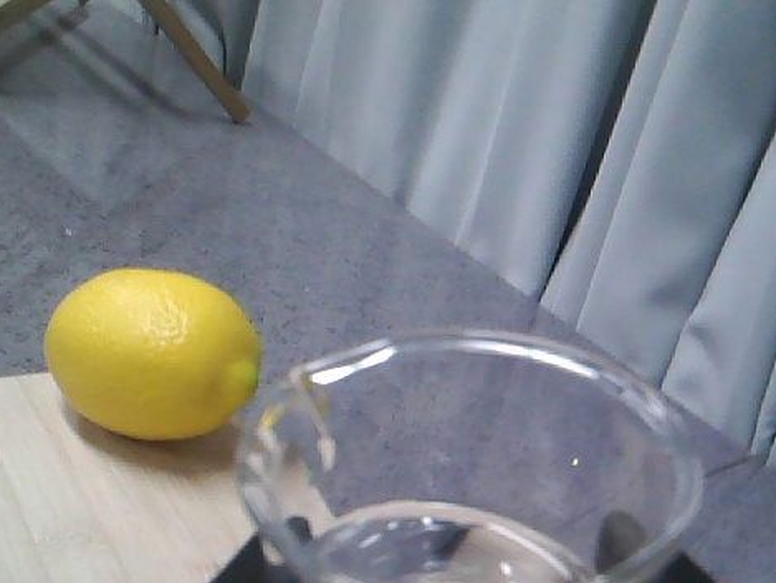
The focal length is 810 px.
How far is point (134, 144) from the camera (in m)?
0.68
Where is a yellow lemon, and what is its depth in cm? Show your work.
Position in the image: (151, 350)
Opposite edges: (47, 355), (262, 355)
Size in pixels = 262 - 47 = 215 px
Actual size ≈ 7.8 cm
Depth = focal length × actual size / size in pixels = 810 × 7.8 / 215 = 29.4 cm
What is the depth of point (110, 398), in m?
0.30
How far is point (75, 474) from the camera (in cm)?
30.0
